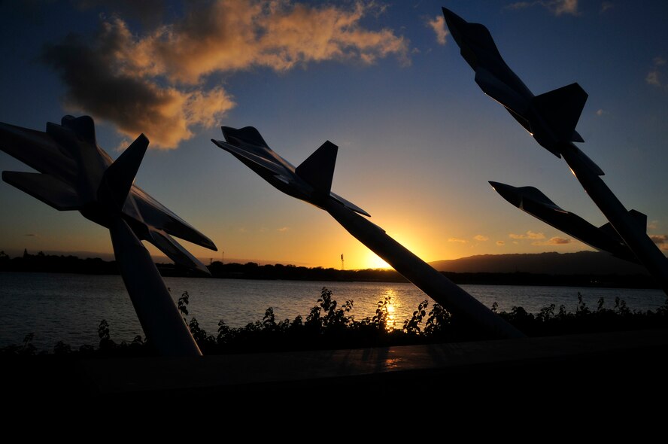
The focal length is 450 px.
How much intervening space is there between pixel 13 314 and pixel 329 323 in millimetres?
19471

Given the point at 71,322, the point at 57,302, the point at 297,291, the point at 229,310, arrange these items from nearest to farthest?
the point at 71,322, the point at 229,310, the point at 57,302, the point at 297,291

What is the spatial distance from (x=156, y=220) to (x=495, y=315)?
18.7 ft

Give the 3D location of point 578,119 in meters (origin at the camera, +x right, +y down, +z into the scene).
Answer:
(4.38, -1.84, 8.07)

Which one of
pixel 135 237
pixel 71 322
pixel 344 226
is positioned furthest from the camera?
pixel 71 322

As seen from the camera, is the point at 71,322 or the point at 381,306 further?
the point at 71,322

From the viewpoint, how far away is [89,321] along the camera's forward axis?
18203mm

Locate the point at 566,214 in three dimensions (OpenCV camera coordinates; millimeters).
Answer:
(4284, -132, 8305)

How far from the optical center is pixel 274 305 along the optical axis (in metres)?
32.1

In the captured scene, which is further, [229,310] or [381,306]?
[229,310]

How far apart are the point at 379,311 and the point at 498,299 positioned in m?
48.2

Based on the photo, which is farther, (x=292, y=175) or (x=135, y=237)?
(x=292, y=175)

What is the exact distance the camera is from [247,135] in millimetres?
9641

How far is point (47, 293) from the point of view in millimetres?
42594

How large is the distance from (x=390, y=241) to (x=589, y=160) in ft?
14.3

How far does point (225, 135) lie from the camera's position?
947cm

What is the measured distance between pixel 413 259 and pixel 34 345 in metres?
10.7

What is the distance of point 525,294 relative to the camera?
243 ft

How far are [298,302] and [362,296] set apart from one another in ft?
72.6

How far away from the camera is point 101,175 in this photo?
698cm

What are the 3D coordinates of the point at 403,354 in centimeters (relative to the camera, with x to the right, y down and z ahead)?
(48, 92, 311)

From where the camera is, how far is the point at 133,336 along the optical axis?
1392cm

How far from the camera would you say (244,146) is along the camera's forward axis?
8.98 meters
